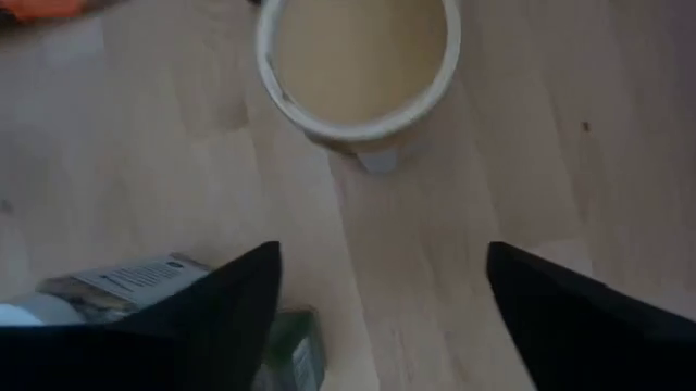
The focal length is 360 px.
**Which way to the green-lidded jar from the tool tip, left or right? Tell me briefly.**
Left.

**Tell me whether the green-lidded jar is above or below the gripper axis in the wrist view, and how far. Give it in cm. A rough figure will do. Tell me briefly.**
Roughly 6 cm down.

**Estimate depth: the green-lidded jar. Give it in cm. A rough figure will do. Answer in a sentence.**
Its depth is about 15 cm.

